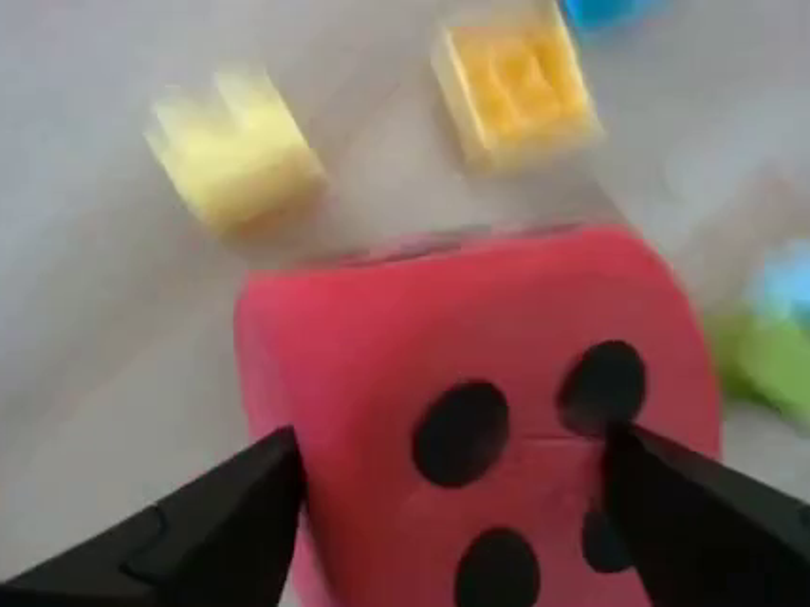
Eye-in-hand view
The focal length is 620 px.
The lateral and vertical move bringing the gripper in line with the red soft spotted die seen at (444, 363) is 0 cm left and 2 cm up.
